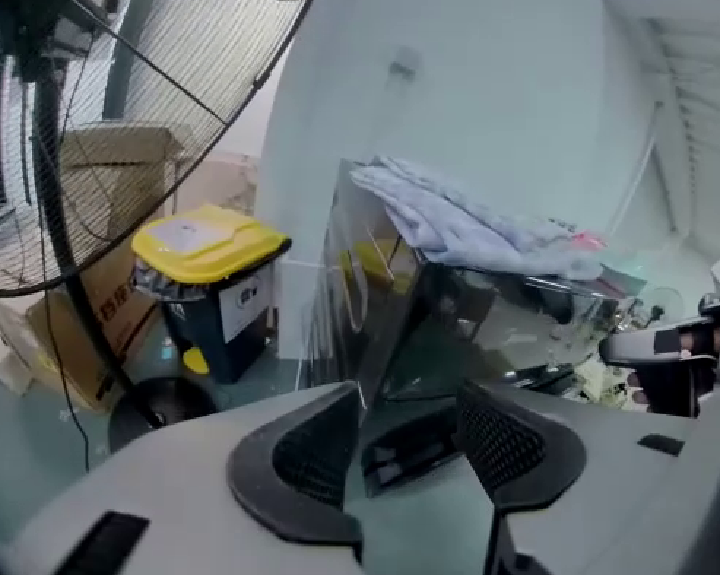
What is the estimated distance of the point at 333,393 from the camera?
84 mm

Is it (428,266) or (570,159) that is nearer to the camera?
(428,266)

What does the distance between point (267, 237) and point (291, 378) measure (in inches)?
23.14

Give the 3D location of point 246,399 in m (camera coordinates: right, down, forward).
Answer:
(-0.451, 0.430, 0.795)

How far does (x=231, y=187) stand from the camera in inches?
39.81

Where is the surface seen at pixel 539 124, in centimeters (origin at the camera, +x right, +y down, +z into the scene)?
(78.1, -74.7, 64.1)

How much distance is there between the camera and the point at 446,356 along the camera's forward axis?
5.57 inches

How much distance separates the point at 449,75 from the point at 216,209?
38.73 inches

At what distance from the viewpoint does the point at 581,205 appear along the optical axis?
904 millimetres

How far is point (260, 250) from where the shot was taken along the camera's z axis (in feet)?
2.155

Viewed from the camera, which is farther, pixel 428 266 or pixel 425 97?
pixel 425 97

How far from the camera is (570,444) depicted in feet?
0.107

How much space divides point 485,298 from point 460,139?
87.1cm

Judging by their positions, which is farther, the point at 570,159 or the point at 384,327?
the point at 570,159

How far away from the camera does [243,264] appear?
59.6cm

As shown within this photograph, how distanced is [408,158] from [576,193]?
109.7cm

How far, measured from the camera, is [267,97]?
788mm

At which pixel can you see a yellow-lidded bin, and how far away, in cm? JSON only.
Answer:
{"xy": [209, 251], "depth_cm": 54.6}
